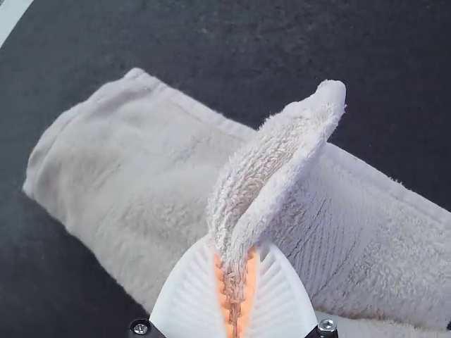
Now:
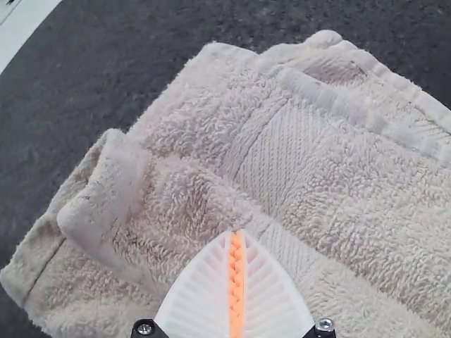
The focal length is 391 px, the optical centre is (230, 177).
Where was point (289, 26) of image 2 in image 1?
[122, 63]
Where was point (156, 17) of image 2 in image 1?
[54, 67]
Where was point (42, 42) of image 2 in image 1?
out of view
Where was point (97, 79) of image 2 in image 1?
[25, 115]
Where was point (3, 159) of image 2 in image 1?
out of view
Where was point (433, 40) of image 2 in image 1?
[201, 52]
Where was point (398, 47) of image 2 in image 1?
[179, 63]
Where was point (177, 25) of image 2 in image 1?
[65, 72]
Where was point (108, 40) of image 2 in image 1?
[28, 87]
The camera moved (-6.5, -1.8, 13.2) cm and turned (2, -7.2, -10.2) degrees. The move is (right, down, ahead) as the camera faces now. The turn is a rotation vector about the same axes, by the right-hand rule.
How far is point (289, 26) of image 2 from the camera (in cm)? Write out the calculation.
In image 1: (122, 63)
Lens distortion: too large to triangulate
Depth ≈ 18.6 cm
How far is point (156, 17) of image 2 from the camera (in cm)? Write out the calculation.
In image 1: (54, 67)
Lens distortion: too large to triangulate
Depth ≈ 24.2 cm
